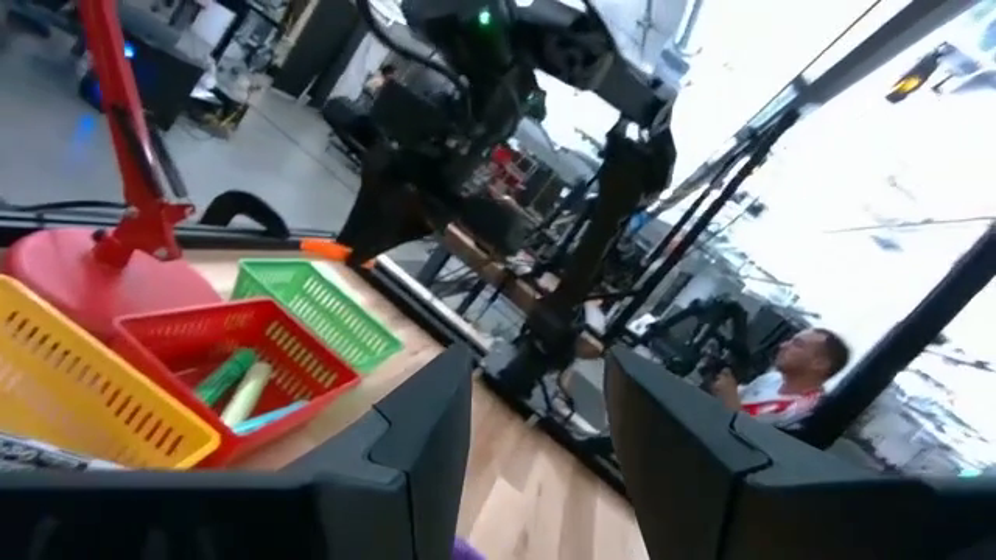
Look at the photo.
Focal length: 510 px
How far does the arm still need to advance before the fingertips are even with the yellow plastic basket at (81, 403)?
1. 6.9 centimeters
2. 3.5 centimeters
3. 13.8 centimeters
3. 13.8 centimeters
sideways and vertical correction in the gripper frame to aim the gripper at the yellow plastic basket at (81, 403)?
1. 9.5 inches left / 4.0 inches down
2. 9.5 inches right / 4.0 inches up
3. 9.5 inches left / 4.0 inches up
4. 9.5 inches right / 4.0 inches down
1. 9.5 inches left / 4.0 inches down
